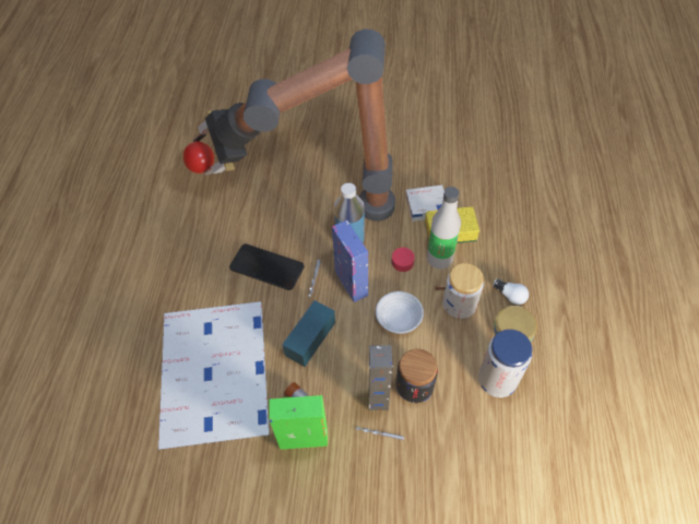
the can near x=516, y=321 distance from lens = 1.28 m
distance the block near x=309, y=333 to pixel x=329, y=49 = 0.96 m
viewer distance to pixel x=412, y=260 = 1.38 m
the box near x=380, y=377 depth estimate = 1.08 m
farther target (the block near x=309, y=333, pixel x=329, y=49) = pixel x=329, y=49
